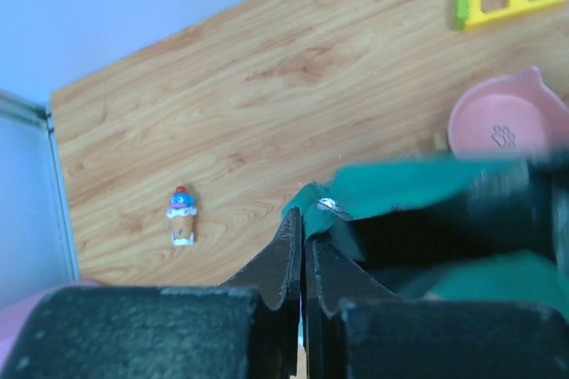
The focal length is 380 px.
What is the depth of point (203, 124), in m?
0.556
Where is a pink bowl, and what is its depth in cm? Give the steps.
Pixel: (513, 119)
Opposite edges: (449, 136), (562, 102)
Size in the image = √((562 - 449)² + (136 - 102)²) = 118 px
Real size ≈ 12.4 cm
Distance from the camera = focal length × real size / size in the image = 380 × 12.4 / 118 = 39.9 cm
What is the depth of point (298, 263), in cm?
9.4
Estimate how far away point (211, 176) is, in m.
0.536
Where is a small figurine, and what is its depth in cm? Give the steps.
Pixel: (182, 210)
Opposite edges: (181, 186), (181, 245)
Size in the image = 245 - 186 = 59 px
Real size ≈ 7.9 cm
Distance from the camera = focal length × real size / size in the image = 380 × 7.9 / 59 = 50.9 cm
